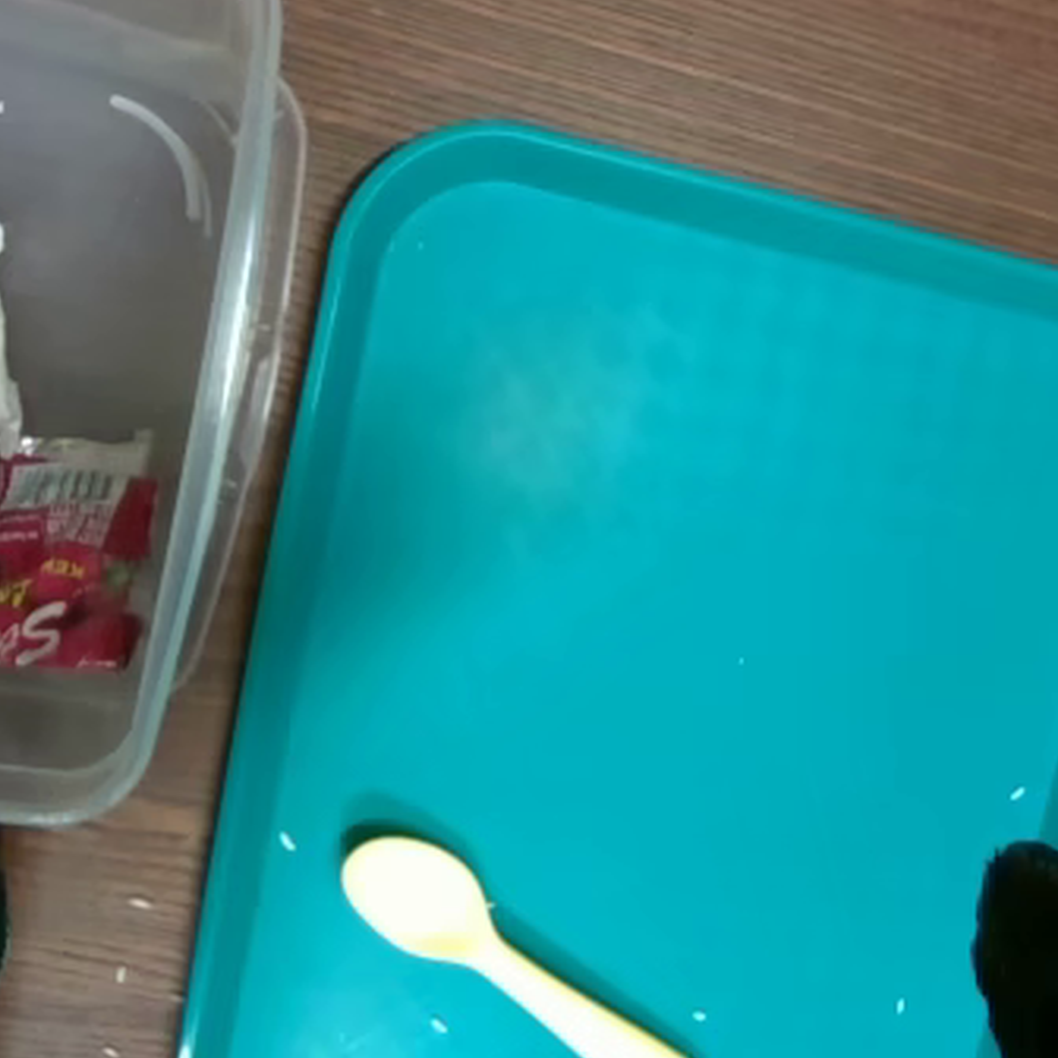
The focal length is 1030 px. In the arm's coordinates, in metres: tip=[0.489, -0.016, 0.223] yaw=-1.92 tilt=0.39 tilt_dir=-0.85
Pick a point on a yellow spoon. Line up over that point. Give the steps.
Yellow spoon: pixel (410, 883)
Going straight down, the gripper lands at: (350, 542)
Offset right in the picture ≈ 0.018 m
Offset up in the picture ≈ -0.107 m
Picture right, in the arm's axes = (cos(yaw), sin(yaw)) = (cos(-1.92), sin(-1.92)) = (-0.342, -0.940)
Picture up, in the arm's axes = (-sin(yaw), cos(yaw)) = (0.940, -0.342)
Move = offset right × picture right + offset up × picture up = 0.018 × (-0.342, -0.940) + (-0.107) × (0.940, -0.342) = (-0.107, 0.020) m
Target = tip + move = (0.489, -0.016) + (-0.107, 0.020) = (0.382, 0.004) m
Length of the move = √((-0.107)² + 0.020²) = 0.109 m
Lined up before the move (within 0.02 m)? 0.109 ≥ 0.02, so no
